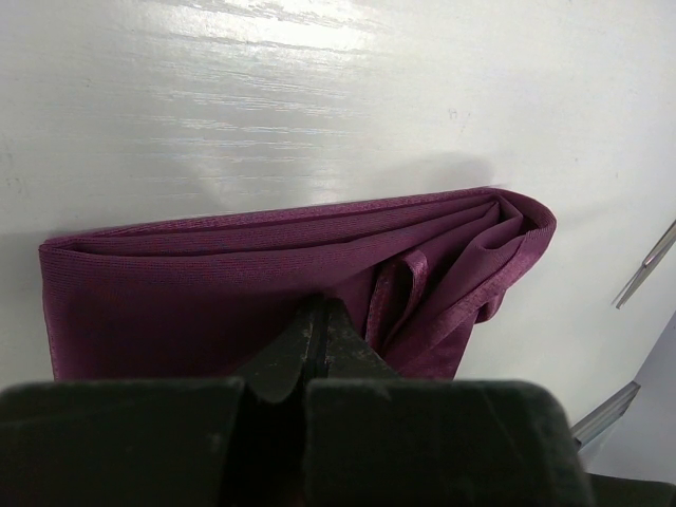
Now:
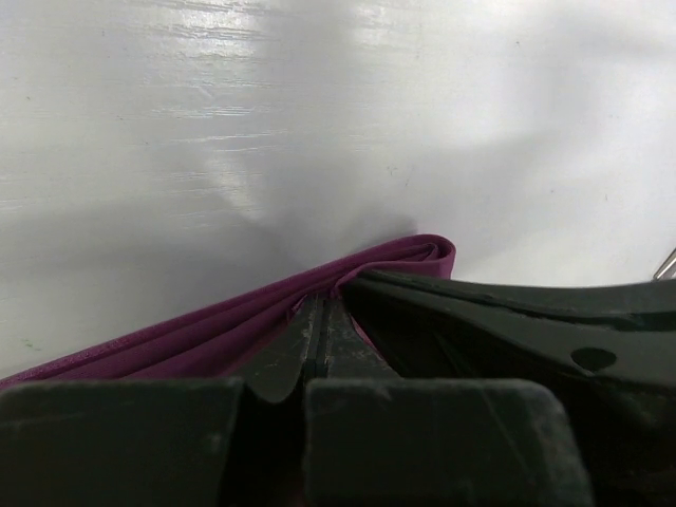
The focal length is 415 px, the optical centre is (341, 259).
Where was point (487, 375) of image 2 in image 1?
moved
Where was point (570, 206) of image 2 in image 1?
[587, 178]
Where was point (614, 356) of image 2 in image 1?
moved
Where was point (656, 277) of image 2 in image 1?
[645, 264]
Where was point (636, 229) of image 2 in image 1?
[634, 212]
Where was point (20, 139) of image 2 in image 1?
[129, 15]
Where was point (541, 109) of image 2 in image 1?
[577, 73]
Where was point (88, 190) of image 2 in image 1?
[183, 84]
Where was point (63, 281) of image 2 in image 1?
[145, 184]
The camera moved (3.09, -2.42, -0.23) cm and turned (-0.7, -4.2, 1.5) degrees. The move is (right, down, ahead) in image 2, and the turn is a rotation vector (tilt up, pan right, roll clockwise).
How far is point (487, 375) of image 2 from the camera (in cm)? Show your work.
Match in image 1: it moved, so can't triangulate
Depth by eye ≈ 11.4 cm
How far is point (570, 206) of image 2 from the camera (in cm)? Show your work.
Match in image 1: (587, 178)
Lens distortion: small
Without the rotation = (587, 178) rotated by (0.7, 4.2, -1.5) degrees = (628, 162)
Parallax in x = 628 − 570 = 58 px
Pixels from centre = 628 − 341 = 287 px
Depth = (focal length × move right − pixels from centre × move ahead) ÷ parallax = (415 × 3.09 − 287 × (-0.23)) ÷ 58 = (1282.35 − (-66.01)) ÷ 58 = 1348.36 ÷ 58 = 23.2 cm
